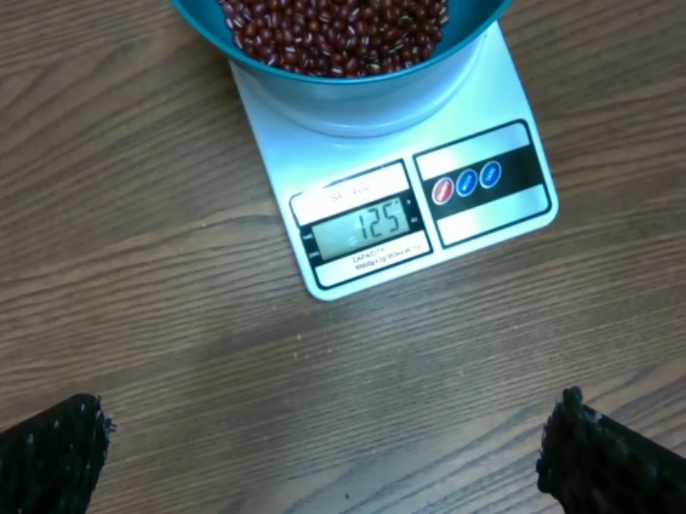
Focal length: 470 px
How far is the white scale from where the picture was taken, in inches?
Answer: ~10 inches
The display at (375, 223) length, in inches?
Answer: ~2 inches
